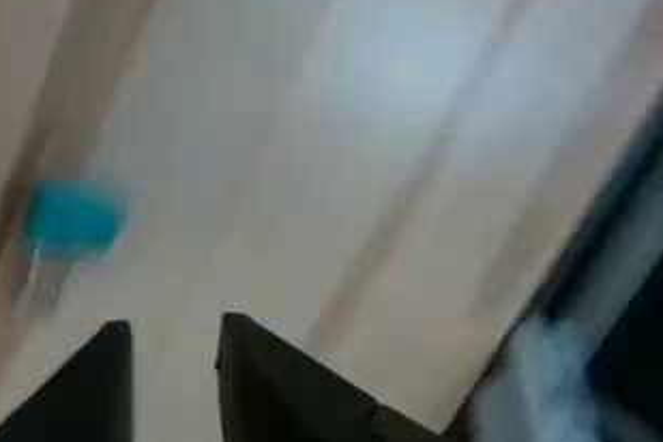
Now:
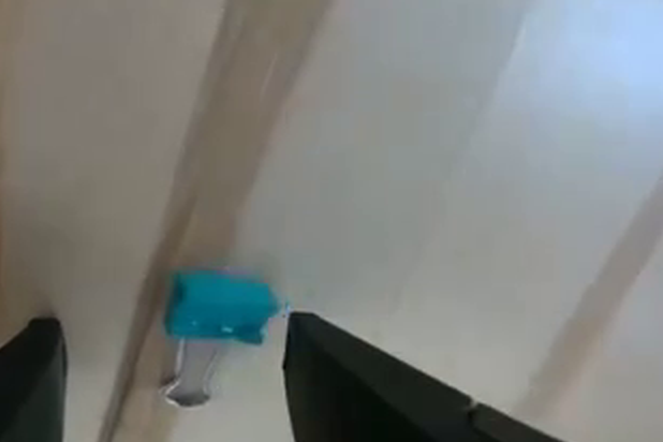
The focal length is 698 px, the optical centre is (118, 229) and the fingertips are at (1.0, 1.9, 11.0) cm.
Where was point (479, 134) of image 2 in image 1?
[288, 106]
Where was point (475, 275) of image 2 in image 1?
[282, 217]
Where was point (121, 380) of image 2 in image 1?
out of view
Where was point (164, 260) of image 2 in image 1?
[24, 173]
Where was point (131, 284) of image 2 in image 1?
out of view
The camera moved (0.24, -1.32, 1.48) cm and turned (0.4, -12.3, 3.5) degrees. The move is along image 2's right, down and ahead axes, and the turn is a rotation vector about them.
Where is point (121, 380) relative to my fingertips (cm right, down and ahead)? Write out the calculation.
Same point in image 1: out of view, so can't triangulate
Depth by eye ≈ 11.3 cm
Right of the camera = (x − centre x) × depth ÷ focal length = (121 − 118) × 11.3 ÷ 698 = 0.0 cm
Down from the camera = (y − centre y) × depth ÷ focal length = (380 − 229) × 11.3 ÷ 698 = 2.4 cm
Offset = (right, down, depth) − fingertips = (0.0, 2.4, 11.3) − (1.0, 1.9, 11.0) = (-1.0, 0.5, 0.3) cm
Would closing now pinch that exact spot? yes
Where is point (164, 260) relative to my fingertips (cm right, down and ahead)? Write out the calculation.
Same point in image 1: (24, 173)
Lens distortion: small
With the camera's turn undone = (24, 173) rotated by (-0.4, 12.3, -3.5) degrees = (171, 179)
Parallax in y = 179 − 260 = -81 px
Pixels from centre = 179 − 229 = -50 px
Depth = (focal length × move down − pixels from centre × move ahead) ÷ parallax = (698 × (-1.32) − (-50) × 1.48) ÷ (-81) = (-921.36 − (-74)) ÷ (-81) = -847.36 ÷ (-81) = 10.5 cm
Right of the camera = (x − centre x) × depth ÷ focal length = (164 − 118) × 10.5 ÷ 698 = 0.7 cm
Down from the camera = (y − centre y) × depth ÷ focal length = (260 − 229) × 10.5 ÷ 698 = 0.5 cm
Offset = (right, down, depth) − fingertips = (0.7, 0.5, 10.5) − (1.0, 1.9, 11.0) = (-0.3, -1.4, -0.5) cm
Would closing now pinch that exact spot? maybe
